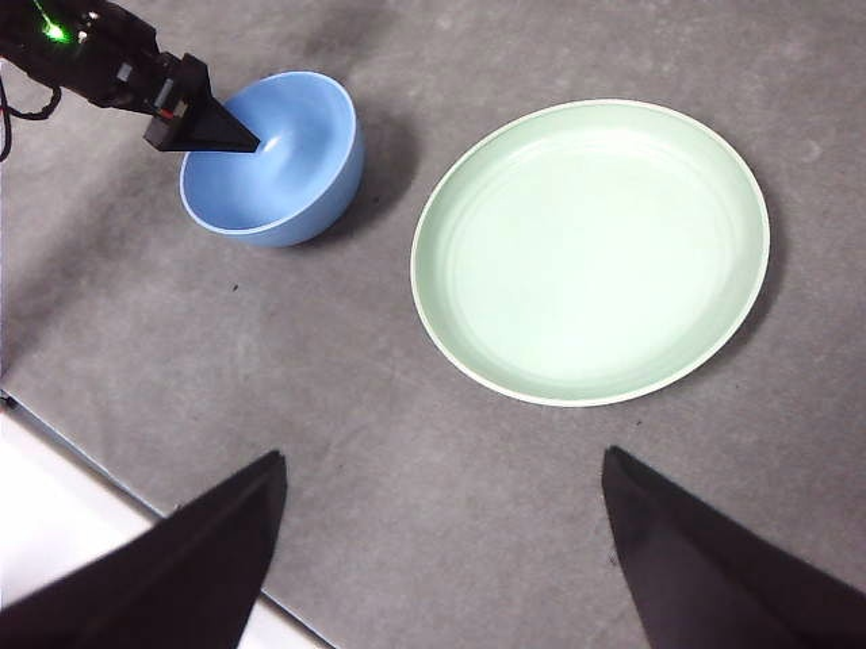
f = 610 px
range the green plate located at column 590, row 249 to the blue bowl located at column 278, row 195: 24.0 centimeters.
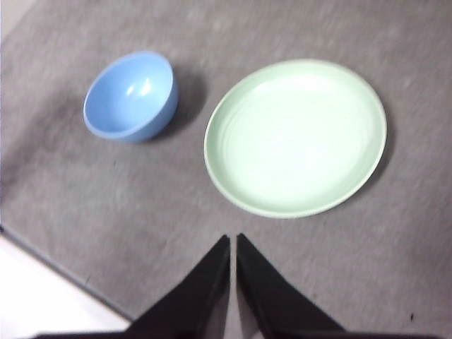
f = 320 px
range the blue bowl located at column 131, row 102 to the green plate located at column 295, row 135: 25.6 centimeters.
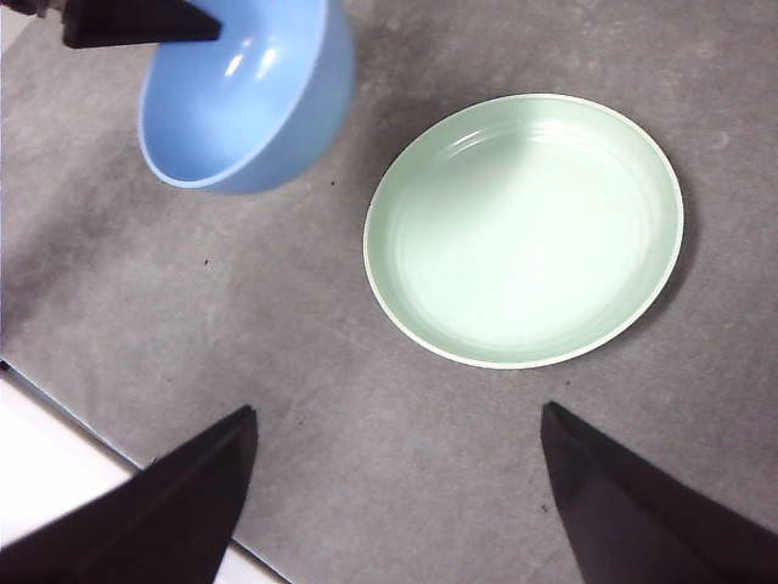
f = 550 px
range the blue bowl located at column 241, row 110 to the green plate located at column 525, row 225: 20.0 centimeters.
